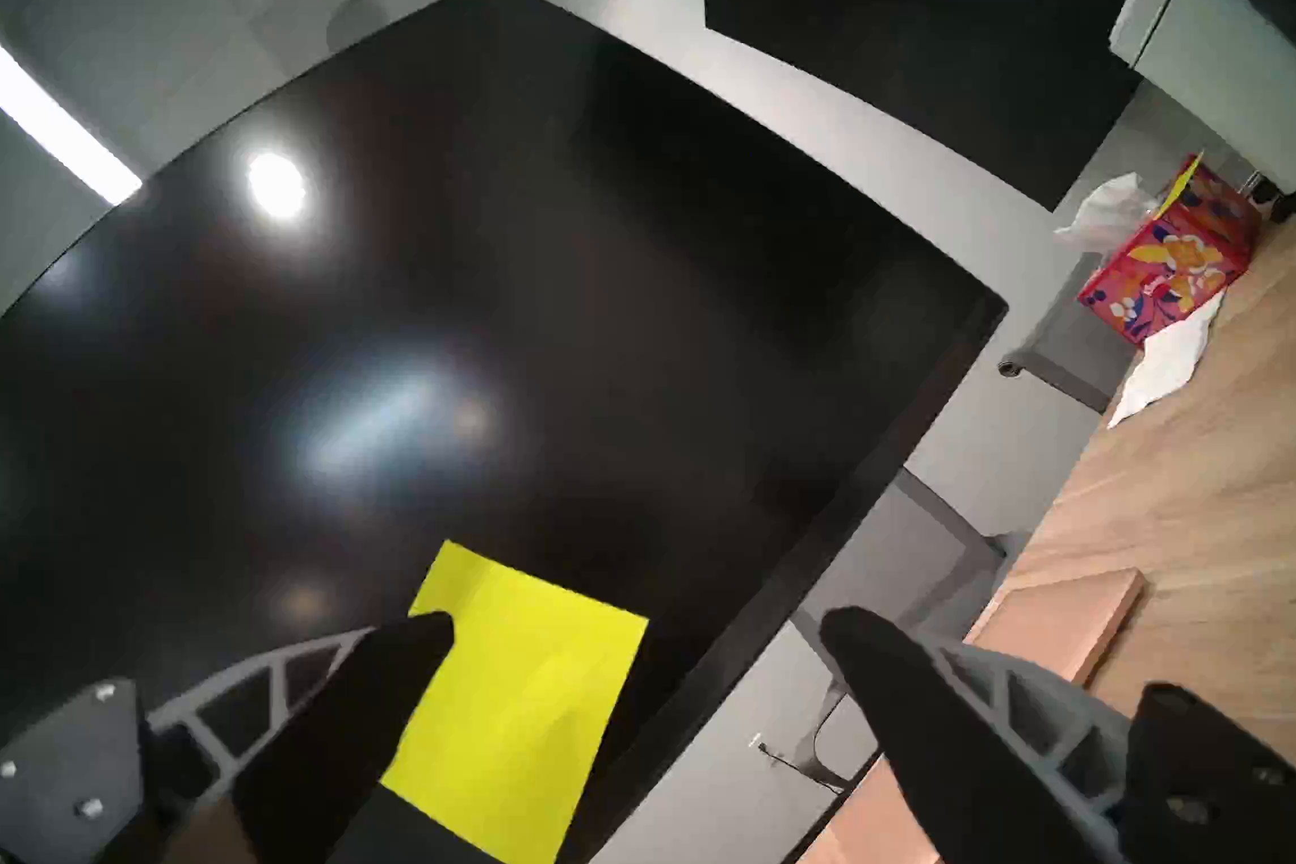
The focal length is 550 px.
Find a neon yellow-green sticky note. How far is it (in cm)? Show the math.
Pixel: (500, 739)
Opposite edges: (446, 826), (543, 581)
Size in pixels = sqrt((543 - 446)^2 + (826 - 581)^2) = 264 px
Real size: about 7.6 cm
Distance = focal length * real size / size in pixels = 550 * 7.6 / 264 = 15.8 cm
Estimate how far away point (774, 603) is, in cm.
18.7
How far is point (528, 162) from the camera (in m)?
0.239
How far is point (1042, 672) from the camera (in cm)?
7.3
